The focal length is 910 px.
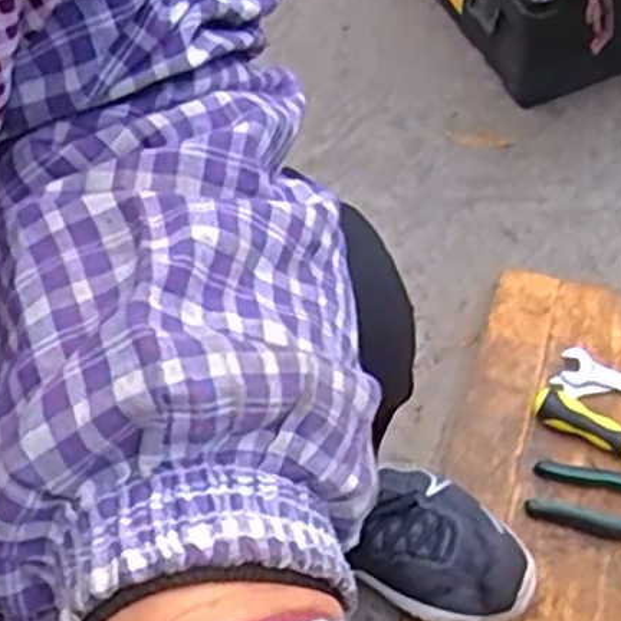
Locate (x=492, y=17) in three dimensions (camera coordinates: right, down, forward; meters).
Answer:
(0.204, -0.326, 1.006)

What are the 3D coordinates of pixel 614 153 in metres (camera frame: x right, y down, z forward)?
(0.342, -0.176, 0.999)

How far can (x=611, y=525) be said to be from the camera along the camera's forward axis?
0.745 m

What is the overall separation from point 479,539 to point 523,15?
54.0cm

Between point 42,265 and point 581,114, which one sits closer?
point 42,265

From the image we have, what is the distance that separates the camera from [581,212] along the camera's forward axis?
96.8cm

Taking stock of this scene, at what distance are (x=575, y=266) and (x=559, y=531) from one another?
0.981 feet

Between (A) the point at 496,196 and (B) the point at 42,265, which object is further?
(A) the point at 496,196

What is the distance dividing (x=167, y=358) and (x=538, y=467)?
0.641 metres

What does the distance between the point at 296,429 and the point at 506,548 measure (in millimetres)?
539

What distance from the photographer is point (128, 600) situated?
196 millimetres

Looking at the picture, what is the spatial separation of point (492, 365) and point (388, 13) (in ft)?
1.775

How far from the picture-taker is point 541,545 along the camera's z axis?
0.749 m

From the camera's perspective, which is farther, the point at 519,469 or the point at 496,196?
the point at 496,196

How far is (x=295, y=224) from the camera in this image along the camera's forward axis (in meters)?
0.262

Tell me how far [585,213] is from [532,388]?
0.793 feet

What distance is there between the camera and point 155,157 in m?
0.262

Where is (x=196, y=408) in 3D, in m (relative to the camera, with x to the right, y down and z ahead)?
(-0.025, 0.022, 0.203)

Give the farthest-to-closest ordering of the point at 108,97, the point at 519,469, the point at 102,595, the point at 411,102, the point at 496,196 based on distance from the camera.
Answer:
the point at 411,102 → the point at 496,196 → the point at 519,469 → the point at 108,97 → the point at 102,595

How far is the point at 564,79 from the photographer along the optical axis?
983 millimetres

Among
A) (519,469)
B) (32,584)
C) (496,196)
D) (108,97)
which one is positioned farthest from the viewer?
(496,196)

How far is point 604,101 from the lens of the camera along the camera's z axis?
1030 millimetres

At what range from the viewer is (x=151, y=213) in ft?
0.795
